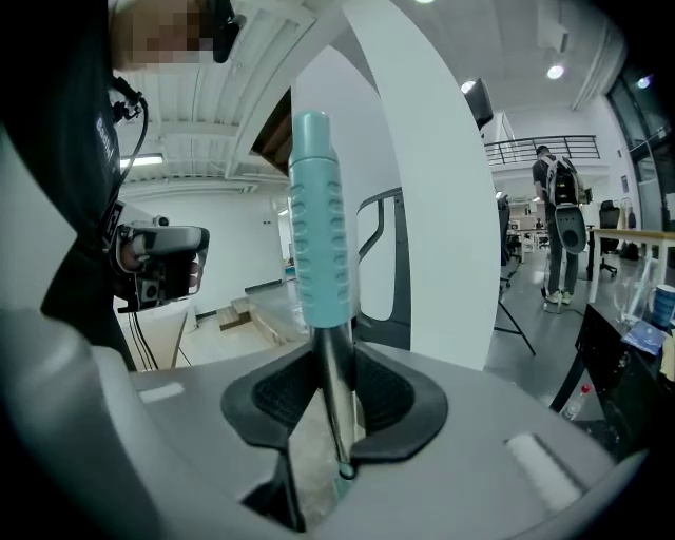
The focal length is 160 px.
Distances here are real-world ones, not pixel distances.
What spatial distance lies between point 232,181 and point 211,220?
893mm

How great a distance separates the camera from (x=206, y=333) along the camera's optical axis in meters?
1.96

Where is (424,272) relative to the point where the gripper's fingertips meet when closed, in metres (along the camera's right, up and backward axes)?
(0.219, 0.028, -0.256)

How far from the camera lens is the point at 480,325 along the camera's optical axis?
0.893 ft

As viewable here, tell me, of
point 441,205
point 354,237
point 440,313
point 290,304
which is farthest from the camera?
point 290,304

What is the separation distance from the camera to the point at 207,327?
7.084 feet

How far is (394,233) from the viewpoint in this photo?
2.760 feet

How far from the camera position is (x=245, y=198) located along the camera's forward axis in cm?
312.0

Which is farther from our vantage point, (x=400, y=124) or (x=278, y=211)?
(x=278, y=211)

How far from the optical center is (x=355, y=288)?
1343 millimetres

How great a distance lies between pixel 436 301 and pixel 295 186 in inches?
15.94

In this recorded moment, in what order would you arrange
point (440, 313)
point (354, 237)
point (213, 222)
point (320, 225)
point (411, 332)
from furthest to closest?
1. point (213, 222)
2. point (354, 237)
3. point (411, 332)
4. point (440, 313)
5. point (320, 225)

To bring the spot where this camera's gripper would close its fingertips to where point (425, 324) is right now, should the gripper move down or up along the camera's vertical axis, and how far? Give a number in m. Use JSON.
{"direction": "down", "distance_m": 0.112}

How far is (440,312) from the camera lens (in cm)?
34.4

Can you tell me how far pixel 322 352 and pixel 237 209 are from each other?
12.625 feet

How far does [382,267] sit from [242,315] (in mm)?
2376

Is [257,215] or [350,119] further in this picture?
[257,215]

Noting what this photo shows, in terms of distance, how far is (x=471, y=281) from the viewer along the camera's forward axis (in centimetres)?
28.1

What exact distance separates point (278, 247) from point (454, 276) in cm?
380.9

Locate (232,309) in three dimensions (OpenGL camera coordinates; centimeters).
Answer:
(-199.3, -88.9, -262.4)

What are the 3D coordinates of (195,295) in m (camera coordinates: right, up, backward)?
(-2.754, -0.645, -2.440)

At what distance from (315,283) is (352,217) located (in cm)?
132.6

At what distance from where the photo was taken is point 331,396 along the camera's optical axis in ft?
0.28

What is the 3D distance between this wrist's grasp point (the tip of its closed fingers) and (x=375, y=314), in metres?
0.98

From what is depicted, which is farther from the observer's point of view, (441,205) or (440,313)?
(440,313)

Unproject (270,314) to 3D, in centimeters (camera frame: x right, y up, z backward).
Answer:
(-87.9, -68.0, -192.4)

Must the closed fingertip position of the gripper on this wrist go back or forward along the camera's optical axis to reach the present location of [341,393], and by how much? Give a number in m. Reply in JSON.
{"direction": "back", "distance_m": 0.022}
